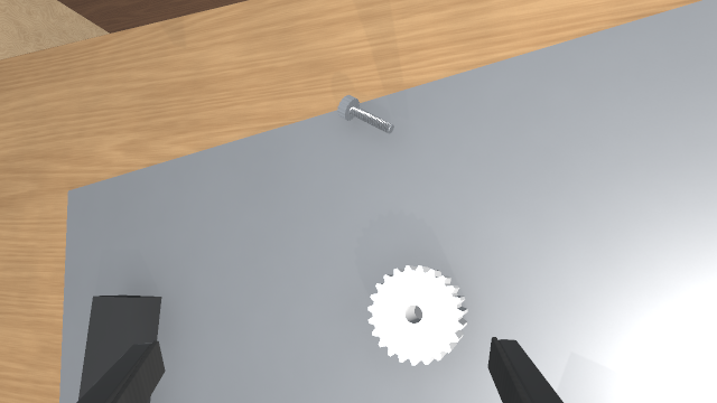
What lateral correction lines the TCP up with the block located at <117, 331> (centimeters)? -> 14.0 to the left
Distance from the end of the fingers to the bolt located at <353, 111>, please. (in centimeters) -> 15.3
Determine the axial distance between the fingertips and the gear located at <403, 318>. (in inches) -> 2.4
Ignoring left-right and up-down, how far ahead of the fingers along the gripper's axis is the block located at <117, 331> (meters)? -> 0.107
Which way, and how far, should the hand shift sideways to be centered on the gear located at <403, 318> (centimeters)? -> 3.3 to the right
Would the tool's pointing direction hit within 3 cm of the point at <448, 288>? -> No.
